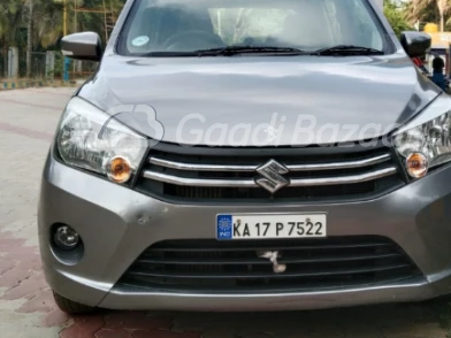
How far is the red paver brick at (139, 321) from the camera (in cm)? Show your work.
Edge pixels: (106, 318), (172, 322)
True size ≈ 30.0 cm
Size in pixels = √((172 - 106)² + (322 - 318)²) = 66 px
Focal length ≈ 640 px
Depth = focal length × true size / size in pixels = 640 × 30.0 / 66 = 290.9 cm
